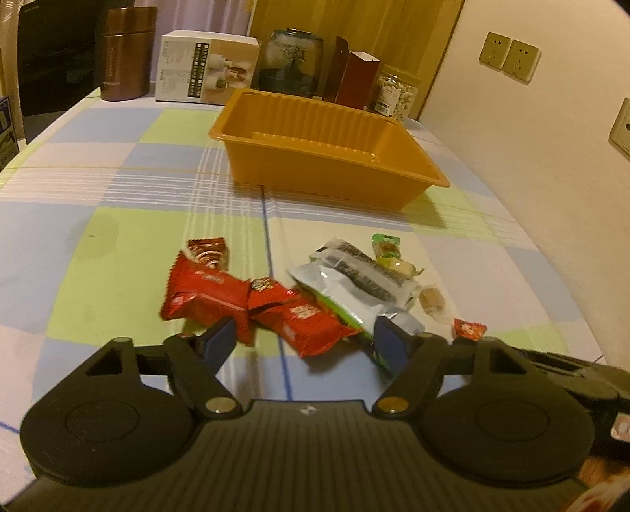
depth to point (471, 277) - 30 centimetres
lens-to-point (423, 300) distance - 25 centimetres
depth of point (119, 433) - 4 centimetres
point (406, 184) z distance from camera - 31 centimetres
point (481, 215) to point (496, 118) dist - 26 centimetres
